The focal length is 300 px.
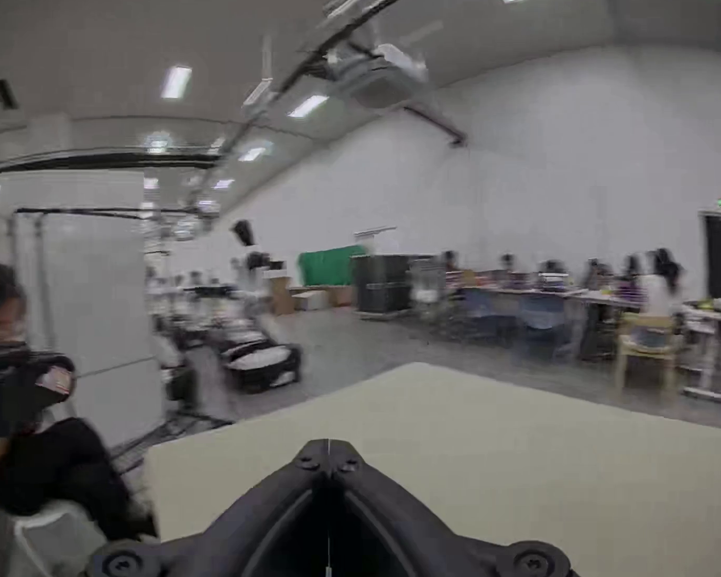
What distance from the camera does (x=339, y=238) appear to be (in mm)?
9611

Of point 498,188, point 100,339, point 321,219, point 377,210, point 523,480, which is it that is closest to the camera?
point 523,480

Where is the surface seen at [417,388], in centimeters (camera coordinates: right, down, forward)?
(27.6, 46.1, 132.9)

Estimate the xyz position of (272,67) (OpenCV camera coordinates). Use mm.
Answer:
(-1642, -4624, 4949)

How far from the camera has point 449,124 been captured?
17.834 feet

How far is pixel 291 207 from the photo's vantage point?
1114.6cm

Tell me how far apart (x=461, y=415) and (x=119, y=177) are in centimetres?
238.3

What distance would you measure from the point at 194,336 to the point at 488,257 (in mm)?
5841

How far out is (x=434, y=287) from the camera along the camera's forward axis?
3.903 metres

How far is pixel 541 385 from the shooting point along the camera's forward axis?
2332mm

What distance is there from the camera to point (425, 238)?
23.733 feet

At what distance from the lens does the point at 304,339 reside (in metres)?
4.779

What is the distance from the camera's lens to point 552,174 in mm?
4804

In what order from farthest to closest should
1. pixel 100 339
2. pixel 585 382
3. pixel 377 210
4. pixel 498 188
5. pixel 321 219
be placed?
1. pixel 321 219
2. pixel 377 210
3. pixel 498 188
4. pixel 585 382
5. pixel 100 339

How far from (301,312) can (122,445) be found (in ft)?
21.219

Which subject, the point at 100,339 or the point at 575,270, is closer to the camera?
the point at 100,339

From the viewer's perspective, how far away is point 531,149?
5.027m

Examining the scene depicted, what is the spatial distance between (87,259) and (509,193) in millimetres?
6574

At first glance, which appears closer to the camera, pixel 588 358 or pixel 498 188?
pixel 588 358

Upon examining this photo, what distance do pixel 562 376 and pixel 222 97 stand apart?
8.028 metres

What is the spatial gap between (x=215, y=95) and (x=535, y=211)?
7.261 m

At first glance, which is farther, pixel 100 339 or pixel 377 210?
pixel 377 210

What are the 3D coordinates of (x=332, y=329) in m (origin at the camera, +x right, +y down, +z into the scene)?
(-0.508, 0.758, 5.488)
